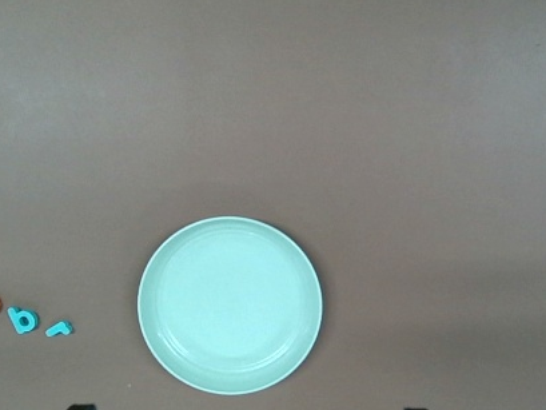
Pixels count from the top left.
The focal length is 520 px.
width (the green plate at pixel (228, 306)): 19.9 centimetres
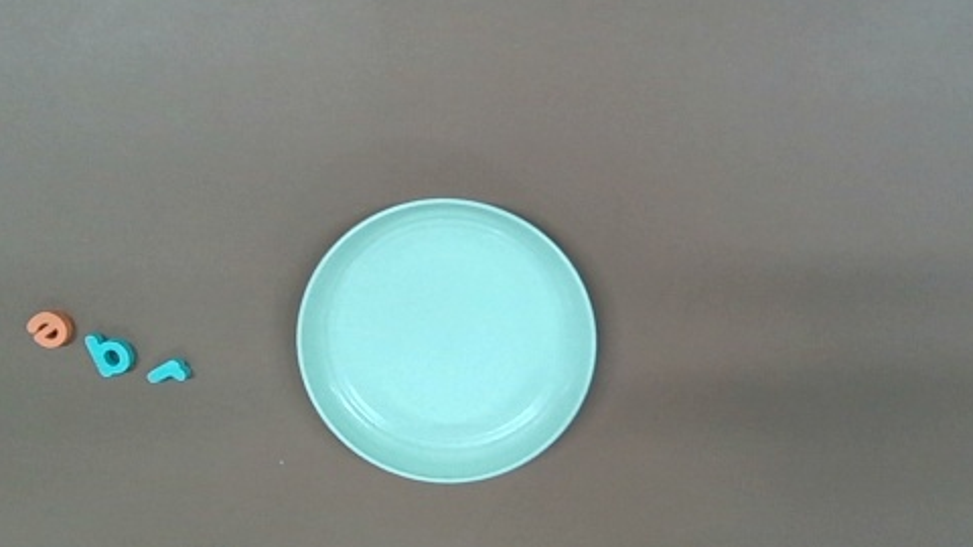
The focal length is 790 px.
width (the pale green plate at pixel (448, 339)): 19.9 centimetres
